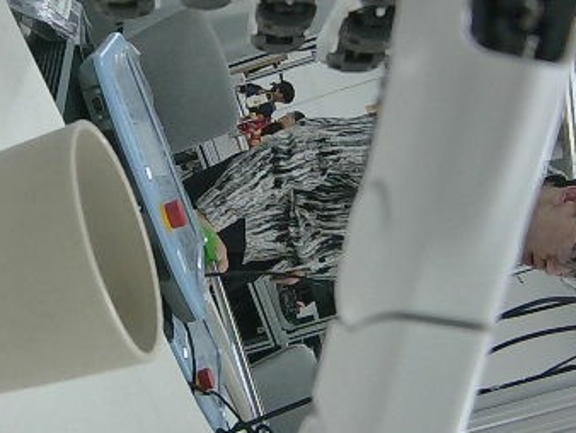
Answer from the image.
Q: Which of the surface at (x=471, y=239) and the surface at (x=174, y=387) is at the front, depth-wise? Tell me briefly.
A: the surface at (x=471, y=239)
Q: how far is the surface at (x=2, y=365) from the surface at (x=357, y=217) in real life
In inches, please. Tell me briefly.
A: Around 6.6 in, point to point.
Q: What is the distance between the camera and the surface at (x=104, y=92) in inches? Tell me briefly.
A: 28.8 in or so.
Q: What is the distance between the camera and the surface at (x=125, y=181) in inches? Tell me briefly.
A: Roughly 10.8 in.
Q: At what distance from the camera does the surface at (x=357, y=217) appear in inches? Tell me briefly.
A: Around 3.5 in.
Q: How far into the scene is the surface at (x=171, y=418), counting from the camera in inches? Tell me briefly.
A: Somewhere near 26.3 in.
Q: How far is the surface at (x=2, y=365) from where the picture was taken in inches? Answer in a sentence.
A: Its depth is about 8.8 in.
